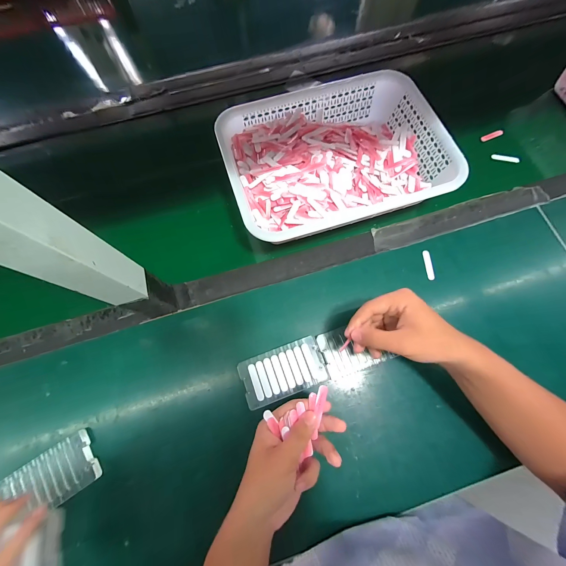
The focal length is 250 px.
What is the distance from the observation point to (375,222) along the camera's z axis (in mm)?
449

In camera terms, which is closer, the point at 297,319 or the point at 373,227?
the point at 297,319

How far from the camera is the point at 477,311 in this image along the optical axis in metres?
0.404

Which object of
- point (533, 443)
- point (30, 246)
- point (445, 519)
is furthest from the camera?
point (445, 519)

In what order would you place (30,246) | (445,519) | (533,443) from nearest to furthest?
(30,246), (533,443), (445,519)

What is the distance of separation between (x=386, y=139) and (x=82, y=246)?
0.516m

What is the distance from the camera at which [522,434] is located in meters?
0.283

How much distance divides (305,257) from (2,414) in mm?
498

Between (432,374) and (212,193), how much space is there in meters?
0.537

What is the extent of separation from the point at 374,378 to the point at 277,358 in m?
0.146

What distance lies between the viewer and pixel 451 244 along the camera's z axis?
1.425 ft

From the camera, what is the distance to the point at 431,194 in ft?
1.359

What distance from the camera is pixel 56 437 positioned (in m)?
0.349

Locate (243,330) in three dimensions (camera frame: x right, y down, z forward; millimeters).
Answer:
(-61, 75, 387)

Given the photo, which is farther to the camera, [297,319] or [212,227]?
[212,227]

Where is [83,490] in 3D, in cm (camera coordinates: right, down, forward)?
(-25.8, 26.9, 32.3)

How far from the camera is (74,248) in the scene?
0.677 feet

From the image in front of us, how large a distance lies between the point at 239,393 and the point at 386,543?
236 millimetres

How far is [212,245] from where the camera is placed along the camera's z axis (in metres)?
0.559

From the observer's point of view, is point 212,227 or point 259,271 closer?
point 259,271

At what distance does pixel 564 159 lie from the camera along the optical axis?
54.2cm

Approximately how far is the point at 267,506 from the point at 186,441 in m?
0.165

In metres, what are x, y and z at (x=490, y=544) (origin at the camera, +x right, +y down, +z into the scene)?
(0.231, 0.290, 0.277)
